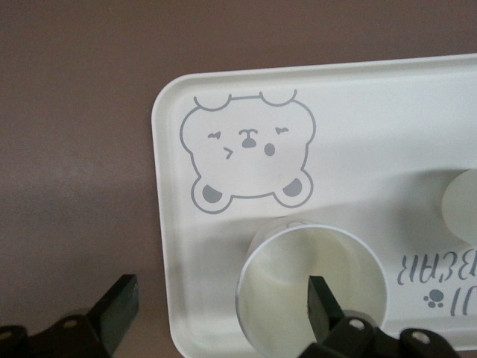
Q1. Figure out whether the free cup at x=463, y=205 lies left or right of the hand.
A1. right

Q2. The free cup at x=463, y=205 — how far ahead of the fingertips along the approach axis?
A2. 4 centimetres

